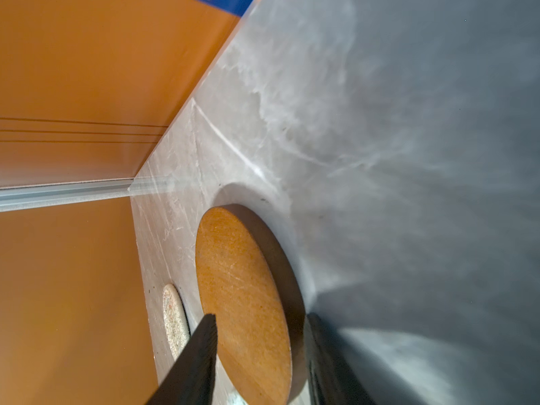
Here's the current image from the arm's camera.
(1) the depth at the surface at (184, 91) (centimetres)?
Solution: about 22.2 cm
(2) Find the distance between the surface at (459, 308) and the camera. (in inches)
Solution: about 2.3 in
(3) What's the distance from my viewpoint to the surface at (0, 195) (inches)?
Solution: about 18.5 in
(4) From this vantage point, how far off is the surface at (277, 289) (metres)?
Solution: about 0.097 m
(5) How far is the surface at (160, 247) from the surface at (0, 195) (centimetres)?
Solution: about 43.9 cm
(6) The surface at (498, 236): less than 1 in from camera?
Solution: no
